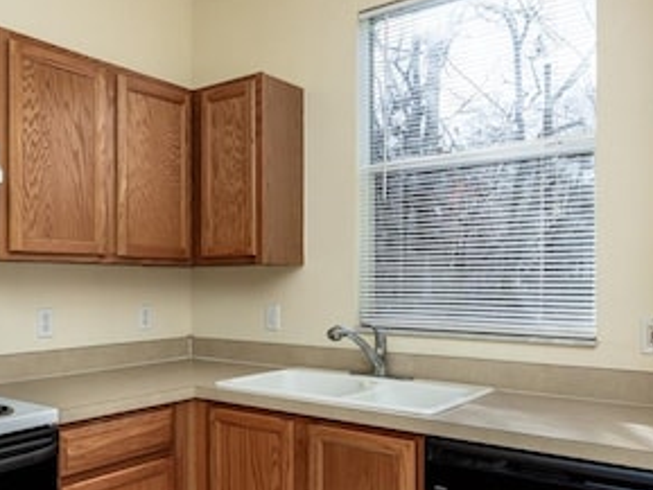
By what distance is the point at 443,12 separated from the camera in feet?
8.86

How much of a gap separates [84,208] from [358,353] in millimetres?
1228

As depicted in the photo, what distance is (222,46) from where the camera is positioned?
325 centimetres

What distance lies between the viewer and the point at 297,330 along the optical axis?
2912 mm

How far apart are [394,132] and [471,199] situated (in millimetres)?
437

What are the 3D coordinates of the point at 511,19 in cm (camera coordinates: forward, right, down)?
(255, 64, -80)

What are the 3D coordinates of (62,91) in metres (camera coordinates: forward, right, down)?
(2.33, -0.96, -0.56)

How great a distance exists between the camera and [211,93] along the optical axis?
2.86 metres

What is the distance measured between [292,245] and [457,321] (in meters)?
0.75

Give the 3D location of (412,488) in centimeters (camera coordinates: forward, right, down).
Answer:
(196, 24, 72)

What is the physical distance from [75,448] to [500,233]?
1646 mm

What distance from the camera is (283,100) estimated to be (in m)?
2.84

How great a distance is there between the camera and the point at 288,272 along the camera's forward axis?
2950 mm

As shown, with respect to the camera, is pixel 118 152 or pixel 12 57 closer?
pixel 12 57

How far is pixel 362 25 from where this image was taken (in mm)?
2860

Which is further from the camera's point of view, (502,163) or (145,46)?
(145,46)

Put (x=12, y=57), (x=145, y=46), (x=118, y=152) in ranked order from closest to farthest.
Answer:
(x=12, y=57), (x=118, y=152), (x=145, y=46)

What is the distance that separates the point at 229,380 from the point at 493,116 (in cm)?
138

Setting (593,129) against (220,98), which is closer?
(593,129)

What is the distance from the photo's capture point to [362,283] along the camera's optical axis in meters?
2.78

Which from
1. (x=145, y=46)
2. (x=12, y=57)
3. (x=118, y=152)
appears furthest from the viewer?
(x=145, y=46)

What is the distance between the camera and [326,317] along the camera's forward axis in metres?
2.84

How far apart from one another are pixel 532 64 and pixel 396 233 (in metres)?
0.77
